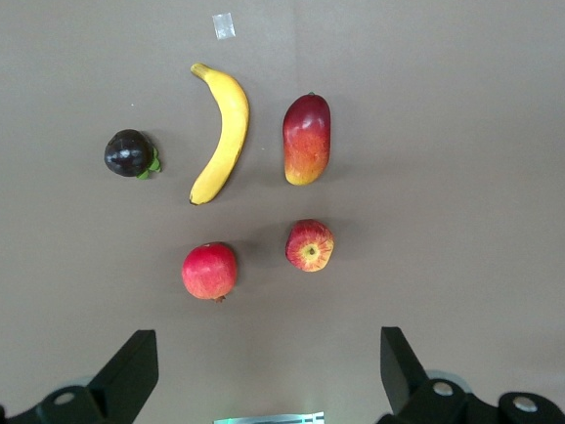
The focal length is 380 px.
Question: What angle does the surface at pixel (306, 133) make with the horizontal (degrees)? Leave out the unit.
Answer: 4

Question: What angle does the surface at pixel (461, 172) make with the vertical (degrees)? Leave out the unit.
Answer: 90

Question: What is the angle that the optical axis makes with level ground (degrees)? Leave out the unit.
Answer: 71

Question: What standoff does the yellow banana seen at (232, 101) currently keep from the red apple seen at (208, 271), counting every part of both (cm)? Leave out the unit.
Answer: 5.9

